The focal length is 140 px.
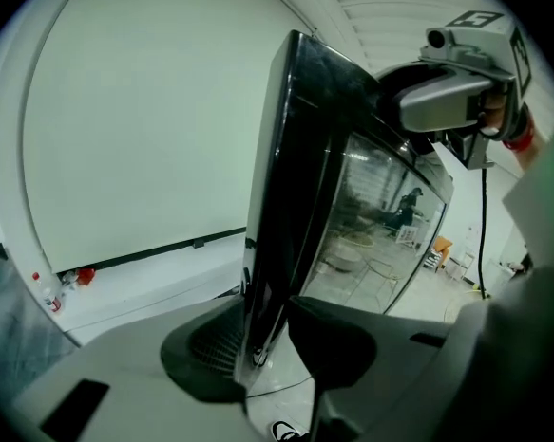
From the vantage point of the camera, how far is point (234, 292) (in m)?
1.001

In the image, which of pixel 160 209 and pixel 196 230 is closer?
pixel 160 209

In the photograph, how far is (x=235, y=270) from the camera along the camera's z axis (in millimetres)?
948

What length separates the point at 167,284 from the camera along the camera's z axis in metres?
0.592

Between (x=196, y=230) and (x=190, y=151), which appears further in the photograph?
(x=196, y=230)

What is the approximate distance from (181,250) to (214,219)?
0.314 metres

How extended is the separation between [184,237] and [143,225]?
25.4cm

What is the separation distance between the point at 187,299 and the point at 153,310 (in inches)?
8.37

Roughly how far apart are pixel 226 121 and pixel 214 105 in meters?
0.115

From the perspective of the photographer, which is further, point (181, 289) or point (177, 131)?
point (181, 289)

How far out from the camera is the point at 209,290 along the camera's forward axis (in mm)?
823

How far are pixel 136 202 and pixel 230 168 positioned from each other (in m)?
0.559

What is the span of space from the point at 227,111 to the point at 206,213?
24.66 inches

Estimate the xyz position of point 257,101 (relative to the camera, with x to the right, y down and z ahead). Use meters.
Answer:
(-0.114, -0.797, 0.796)

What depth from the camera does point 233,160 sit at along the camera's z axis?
2.745ft

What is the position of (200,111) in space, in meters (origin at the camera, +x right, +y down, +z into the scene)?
(-0.380, -0.571, 0.578)

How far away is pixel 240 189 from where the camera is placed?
96.2 centimetres

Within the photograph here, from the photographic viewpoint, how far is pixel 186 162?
2.077 feet

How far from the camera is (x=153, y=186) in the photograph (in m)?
0.548

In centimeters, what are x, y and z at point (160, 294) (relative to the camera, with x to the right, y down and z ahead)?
(-60.7, 38.7, 56.2)

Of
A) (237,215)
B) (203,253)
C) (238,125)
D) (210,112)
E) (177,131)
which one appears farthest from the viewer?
(237,215)

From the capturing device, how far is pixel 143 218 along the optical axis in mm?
555

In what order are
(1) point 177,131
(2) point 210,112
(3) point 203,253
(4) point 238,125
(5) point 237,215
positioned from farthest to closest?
1. (5) point 237,215
2. (3) point 203,253
3. (4) point 238,125
4. (2) point 210,112
5. (1) point 177,131
